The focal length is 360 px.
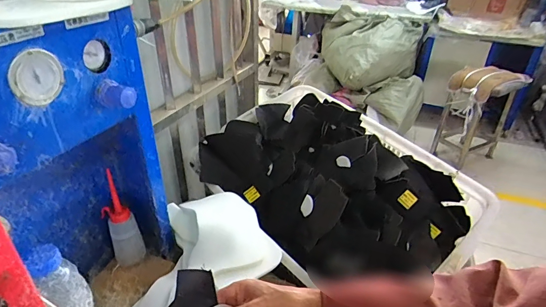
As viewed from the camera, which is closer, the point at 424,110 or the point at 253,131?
the point at 253,131

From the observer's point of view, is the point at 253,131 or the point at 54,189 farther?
the point at 253,131

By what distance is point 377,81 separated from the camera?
2.23 meters

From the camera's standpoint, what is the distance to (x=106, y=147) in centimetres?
62.2

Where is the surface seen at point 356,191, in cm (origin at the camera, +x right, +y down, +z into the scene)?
(17.5, 8.1, 76.4)

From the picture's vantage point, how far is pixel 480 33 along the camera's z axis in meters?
2.25

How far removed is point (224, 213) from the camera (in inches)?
27.36

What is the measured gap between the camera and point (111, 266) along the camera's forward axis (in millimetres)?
658

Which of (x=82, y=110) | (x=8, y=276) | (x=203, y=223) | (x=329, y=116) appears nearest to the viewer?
(x=8, y=276)

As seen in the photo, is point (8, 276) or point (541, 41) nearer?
point (8, 276)

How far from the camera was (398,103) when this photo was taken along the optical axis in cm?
213.5

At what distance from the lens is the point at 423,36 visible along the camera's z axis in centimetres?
231.3

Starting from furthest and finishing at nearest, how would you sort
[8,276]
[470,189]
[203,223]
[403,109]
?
[403,109]
[470,189]
[203,223]
[8,276]

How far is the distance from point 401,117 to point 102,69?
1.91 m

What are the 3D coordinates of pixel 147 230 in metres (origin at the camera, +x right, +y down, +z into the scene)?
(-0.241, 0.148, 0.697)

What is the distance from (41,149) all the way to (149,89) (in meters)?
0.41

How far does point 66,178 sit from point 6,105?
235 millimetres

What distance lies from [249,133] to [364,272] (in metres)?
0.41

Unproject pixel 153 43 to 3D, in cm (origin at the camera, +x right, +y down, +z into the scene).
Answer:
(-24.2, -22.2, 73.7)

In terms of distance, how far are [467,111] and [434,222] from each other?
1463 mm

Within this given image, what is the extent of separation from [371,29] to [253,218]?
6.336 ft

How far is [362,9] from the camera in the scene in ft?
8.29

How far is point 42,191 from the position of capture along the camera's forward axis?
54.0 cm
